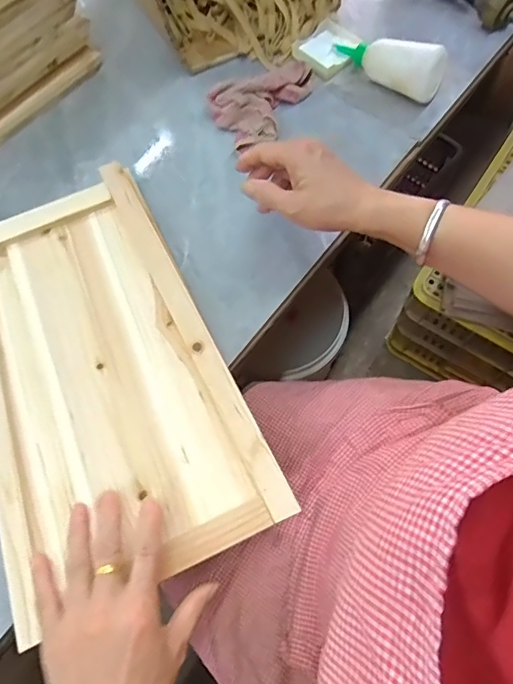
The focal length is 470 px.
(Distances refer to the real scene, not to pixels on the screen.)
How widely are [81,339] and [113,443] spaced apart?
11.8 centimetres

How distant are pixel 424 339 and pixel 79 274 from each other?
782 mm

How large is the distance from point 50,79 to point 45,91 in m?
0.017

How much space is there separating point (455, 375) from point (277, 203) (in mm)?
819

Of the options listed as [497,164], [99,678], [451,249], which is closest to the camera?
[99,678]

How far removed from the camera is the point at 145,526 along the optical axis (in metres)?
0.390

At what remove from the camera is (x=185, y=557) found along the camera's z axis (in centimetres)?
41.0

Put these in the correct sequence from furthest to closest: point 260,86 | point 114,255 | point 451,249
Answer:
point 260,86, point 114,255, point 451,249

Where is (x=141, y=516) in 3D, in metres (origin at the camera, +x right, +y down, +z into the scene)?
(-0.094, 0.143, 0.395)

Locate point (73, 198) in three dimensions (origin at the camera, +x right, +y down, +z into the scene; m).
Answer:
(-0.215, -0.169, 0.574)

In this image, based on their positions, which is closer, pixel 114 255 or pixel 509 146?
pixel 114 255

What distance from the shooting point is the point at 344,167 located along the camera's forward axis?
425 millimetres

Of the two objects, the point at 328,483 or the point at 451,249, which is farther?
the point at 328,483

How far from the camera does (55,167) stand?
24.90 inches

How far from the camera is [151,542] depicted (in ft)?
1.252

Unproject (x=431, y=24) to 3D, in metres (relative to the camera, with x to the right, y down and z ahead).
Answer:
(0.250, -0.454, 0.665)

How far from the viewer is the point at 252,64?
656 millimetres

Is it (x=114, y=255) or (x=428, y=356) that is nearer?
(x=114, y=255)

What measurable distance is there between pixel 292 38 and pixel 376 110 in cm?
16.5

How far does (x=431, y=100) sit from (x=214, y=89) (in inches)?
11.27

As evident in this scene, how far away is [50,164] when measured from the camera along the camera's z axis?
63.5cm

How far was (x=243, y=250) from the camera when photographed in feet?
1.865

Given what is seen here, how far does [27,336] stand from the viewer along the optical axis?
511 mm
